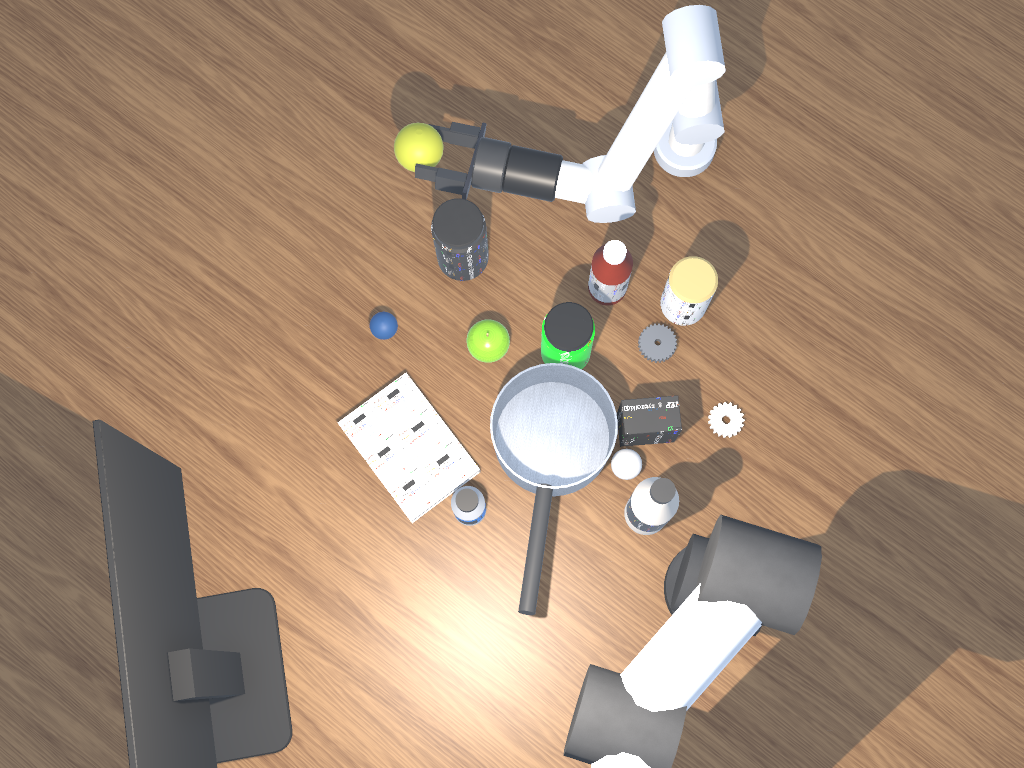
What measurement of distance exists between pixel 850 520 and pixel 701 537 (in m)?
0.256

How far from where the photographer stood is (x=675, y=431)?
68.19 inches

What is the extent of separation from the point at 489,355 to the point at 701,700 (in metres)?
0.548

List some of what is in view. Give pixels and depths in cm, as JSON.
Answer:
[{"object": "ball", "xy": [383, 325], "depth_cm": 181.8}, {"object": "bottle", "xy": [610, 273], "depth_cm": 173.8}]

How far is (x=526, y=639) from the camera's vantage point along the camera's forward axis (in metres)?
1.760

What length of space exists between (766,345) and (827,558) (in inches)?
12.19

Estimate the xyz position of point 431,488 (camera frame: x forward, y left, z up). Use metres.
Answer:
(1.784, 0.111, -0.144)

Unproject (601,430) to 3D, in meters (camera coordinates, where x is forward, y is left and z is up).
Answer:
(1.818, -0.125, -0.065)

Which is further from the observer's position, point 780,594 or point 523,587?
point 523,587

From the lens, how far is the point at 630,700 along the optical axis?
139.7 centimetres

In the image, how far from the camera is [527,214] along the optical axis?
1.893 m

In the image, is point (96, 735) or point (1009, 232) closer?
point (96, 735)

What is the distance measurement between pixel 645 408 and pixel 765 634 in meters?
0.349

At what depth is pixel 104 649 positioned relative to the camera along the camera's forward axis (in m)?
1.762

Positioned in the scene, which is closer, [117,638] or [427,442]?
[117,638]

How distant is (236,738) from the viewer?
5.661 ft

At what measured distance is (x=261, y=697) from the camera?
5.698ft

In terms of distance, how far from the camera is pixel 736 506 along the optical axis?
70.74 inches
